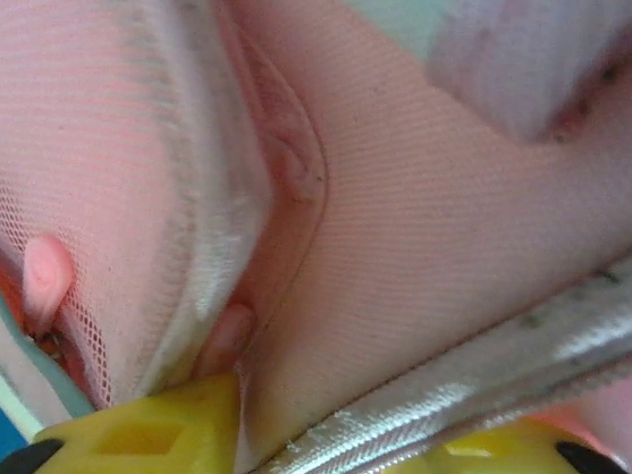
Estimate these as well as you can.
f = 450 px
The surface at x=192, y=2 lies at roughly 7 centimeters from the camera.
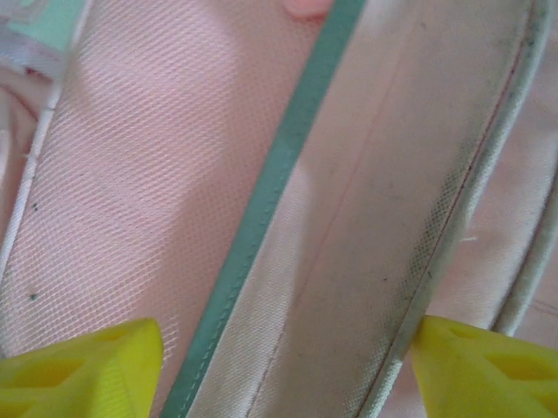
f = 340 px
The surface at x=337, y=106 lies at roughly 9 centimeters from the camera.
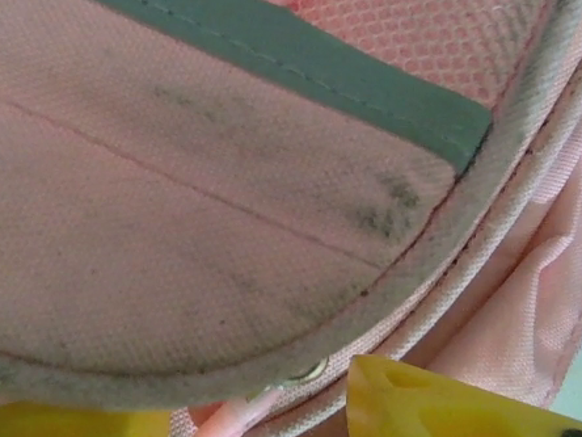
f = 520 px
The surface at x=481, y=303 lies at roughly 13 centimeters from the camera.
